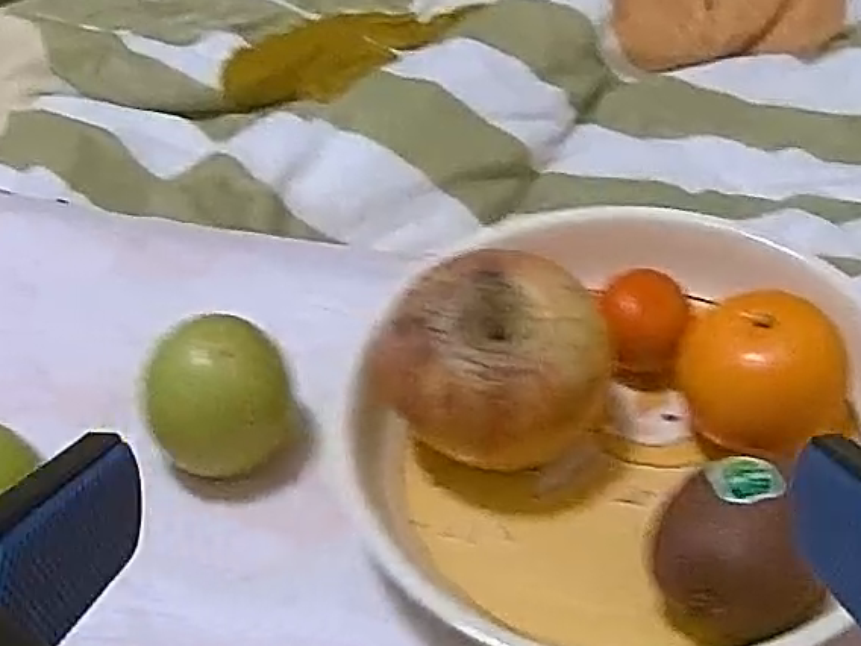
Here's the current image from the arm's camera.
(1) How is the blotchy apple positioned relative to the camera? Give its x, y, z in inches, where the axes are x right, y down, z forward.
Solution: (0.4, 2.1, 13.3)
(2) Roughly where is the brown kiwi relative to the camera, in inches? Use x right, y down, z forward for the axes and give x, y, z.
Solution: (3.0, 4.4, 11.7)
